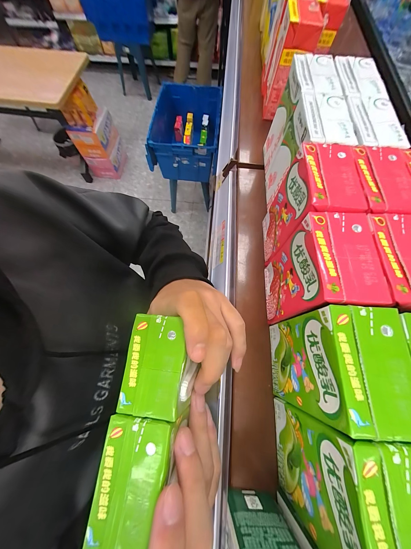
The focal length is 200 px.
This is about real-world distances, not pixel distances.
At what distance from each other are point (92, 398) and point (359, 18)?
1101mm

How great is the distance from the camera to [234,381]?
0.192 meters

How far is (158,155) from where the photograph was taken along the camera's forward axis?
4.128 feet

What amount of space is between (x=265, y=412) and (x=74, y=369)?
188 millimetres

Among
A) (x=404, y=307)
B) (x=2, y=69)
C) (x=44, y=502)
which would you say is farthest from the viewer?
(x=2, y=69)

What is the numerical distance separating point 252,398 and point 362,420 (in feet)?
0.373

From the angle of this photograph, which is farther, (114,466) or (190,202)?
(190,202)

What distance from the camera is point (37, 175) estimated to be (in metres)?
0.223

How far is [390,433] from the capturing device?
0.094 meters

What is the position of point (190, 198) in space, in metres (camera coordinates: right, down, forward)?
(-0.154, -0.802, 2.109)

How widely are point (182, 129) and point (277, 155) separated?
1.702 m

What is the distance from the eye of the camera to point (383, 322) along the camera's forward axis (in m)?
0.111

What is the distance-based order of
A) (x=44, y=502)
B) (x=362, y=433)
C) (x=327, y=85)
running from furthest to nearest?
(x=44, y=502)
(x=327, y=85)
(x=362, y=433)

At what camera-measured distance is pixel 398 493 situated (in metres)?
0.086

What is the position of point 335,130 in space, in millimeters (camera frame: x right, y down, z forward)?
(106, -118, 164)

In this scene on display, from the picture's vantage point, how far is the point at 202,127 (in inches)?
64.87

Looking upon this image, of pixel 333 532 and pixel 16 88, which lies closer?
pixel 333 532

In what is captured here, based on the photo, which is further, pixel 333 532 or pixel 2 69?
pixel 2 69

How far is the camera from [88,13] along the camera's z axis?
1709 millimetres

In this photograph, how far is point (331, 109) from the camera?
0.174m

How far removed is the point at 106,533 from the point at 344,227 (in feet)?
0.738

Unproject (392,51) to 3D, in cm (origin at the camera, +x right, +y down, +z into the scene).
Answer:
(40.8, -48.5, 43.8)

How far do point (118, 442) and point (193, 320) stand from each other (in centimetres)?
8.5
